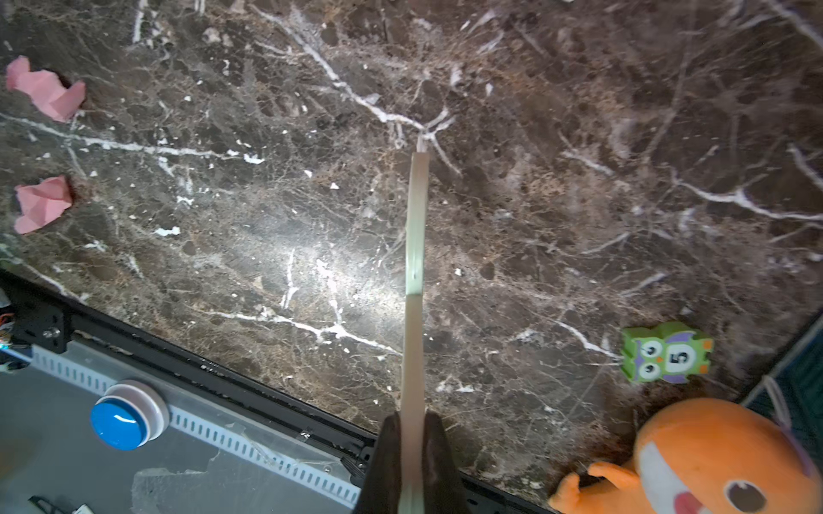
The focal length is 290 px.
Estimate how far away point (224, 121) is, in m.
0.284
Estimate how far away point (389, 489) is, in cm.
6.3
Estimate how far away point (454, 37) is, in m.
0.242
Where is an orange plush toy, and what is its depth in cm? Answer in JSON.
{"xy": [716, 461], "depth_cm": 23.7}
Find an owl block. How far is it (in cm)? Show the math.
Position in the image: (664, 352)
Edge pixels: (667, 322), (667, 381)
Size in pixels = 381 - 322 = 59 px
Real size ≈ 5.5 cm
Depth = focal length × real size / size in pixels = 290 × 5.5 / 59 = 27.0 cm
